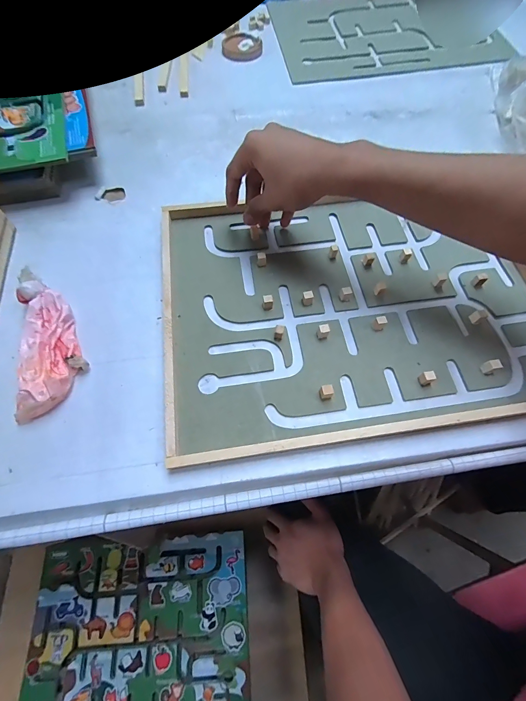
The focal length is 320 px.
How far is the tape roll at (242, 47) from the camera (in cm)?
56.8
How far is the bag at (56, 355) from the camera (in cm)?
30.2
